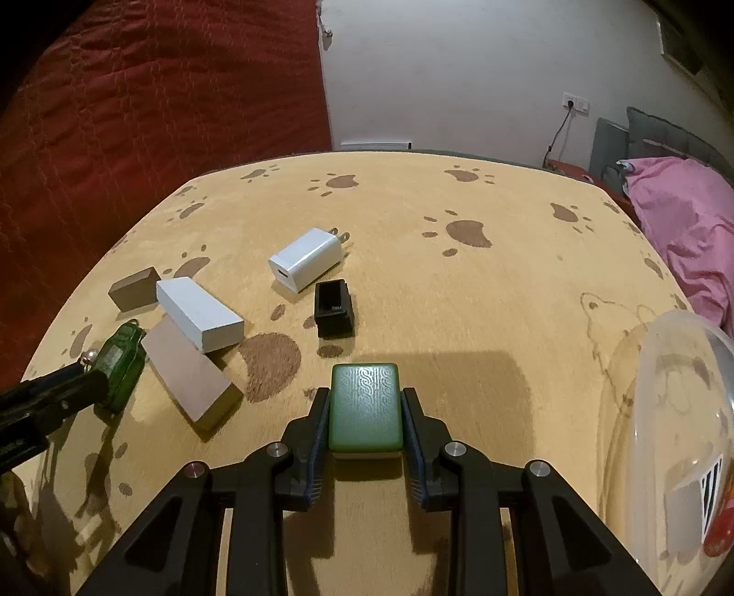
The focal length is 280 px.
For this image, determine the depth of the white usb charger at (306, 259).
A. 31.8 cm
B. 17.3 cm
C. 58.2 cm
B

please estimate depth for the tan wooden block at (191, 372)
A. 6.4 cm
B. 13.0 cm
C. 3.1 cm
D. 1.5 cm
B

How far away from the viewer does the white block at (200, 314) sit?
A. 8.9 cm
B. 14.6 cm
B

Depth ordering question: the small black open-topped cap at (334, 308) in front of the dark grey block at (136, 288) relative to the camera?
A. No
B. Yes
B

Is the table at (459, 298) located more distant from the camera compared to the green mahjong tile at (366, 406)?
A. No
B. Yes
B

